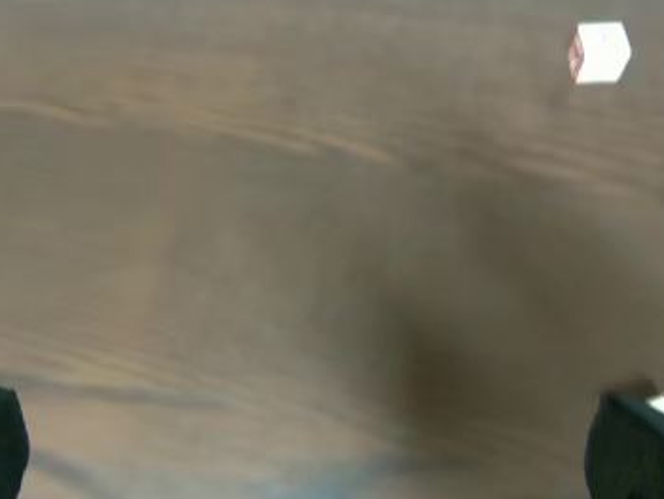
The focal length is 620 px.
Measure the sideways offset of the pale cube at x=602, y=52 from the jaws. Answer in millimeters. No need to be exact.
right: 205
Please estimate how far the pale cube at x=602, y=52 lies ahead of the gripper tips along its pointing axis. Answer in millimeters. No need to be exact. Digits only.
352
